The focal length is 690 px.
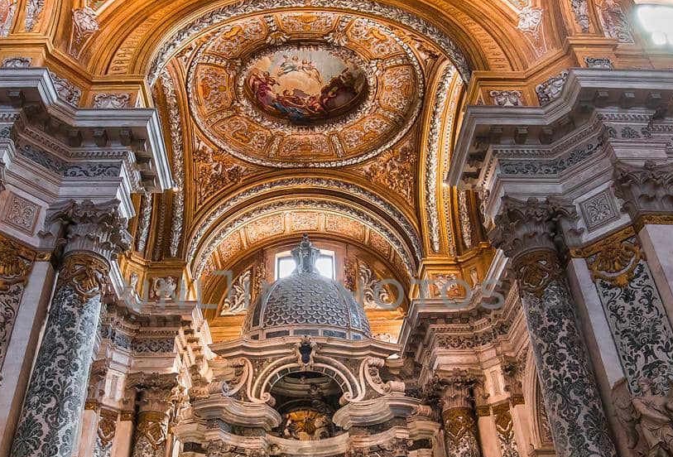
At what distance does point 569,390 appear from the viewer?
775 centimetres

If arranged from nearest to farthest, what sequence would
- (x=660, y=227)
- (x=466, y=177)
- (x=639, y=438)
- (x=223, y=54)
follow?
(x=639, y=438)
(x=660, y=227)
(x=466, y=177)
(x=223, y=54)

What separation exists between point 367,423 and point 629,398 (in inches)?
350

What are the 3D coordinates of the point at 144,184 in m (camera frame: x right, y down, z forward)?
(-2.92, -0.65, 10.44)

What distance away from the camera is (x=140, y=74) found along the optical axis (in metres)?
10.8

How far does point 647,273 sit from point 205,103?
1105cm

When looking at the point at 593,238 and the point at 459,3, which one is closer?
the point at 593,238

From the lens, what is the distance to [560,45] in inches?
431

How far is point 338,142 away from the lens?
688 inches

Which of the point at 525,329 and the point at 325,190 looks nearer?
the point at 525,329

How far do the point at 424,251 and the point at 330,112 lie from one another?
13.4 feet

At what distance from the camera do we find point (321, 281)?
17.6 metres

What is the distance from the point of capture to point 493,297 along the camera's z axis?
1306 centimetres

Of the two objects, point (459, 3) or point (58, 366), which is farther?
point (459, 3)

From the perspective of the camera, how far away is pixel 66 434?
7.22 m

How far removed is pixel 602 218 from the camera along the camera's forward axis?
8885 millimetres

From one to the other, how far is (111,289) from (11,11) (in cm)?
464

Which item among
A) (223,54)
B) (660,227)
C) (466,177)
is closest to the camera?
(660,227)

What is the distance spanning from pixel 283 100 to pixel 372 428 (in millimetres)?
7899

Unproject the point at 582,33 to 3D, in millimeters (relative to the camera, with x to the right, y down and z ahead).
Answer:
(3704, -2913, 10907)

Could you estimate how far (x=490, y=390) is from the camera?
13012 millimetres

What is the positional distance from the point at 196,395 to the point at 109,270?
705 cm

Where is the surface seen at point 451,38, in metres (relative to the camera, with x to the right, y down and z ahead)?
(1.90, -3.12, 11.89)
